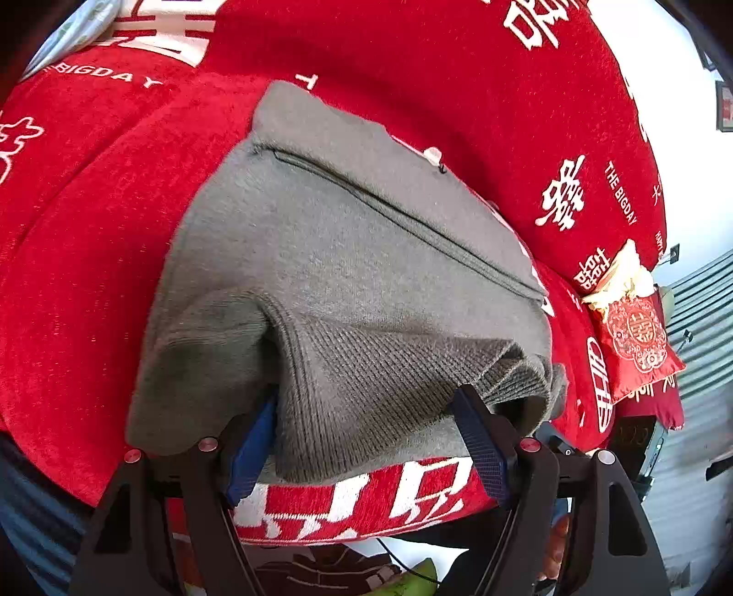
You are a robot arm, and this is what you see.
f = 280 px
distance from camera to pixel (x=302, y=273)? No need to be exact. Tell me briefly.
0.16 m, roughly.
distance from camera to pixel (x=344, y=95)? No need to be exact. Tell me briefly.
0.34 m, roughly.
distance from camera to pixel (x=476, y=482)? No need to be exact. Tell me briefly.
0.21 m, roughly.
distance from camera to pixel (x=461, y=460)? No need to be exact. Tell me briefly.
0.20 m, roughly.
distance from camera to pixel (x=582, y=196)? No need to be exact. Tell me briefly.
0.51 m, roughly.
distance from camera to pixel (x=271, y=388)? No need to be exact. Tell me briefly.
0.11 m, roughly.
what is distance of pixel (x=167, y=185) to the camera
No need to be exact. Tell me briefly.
Maybe 0.13 m.
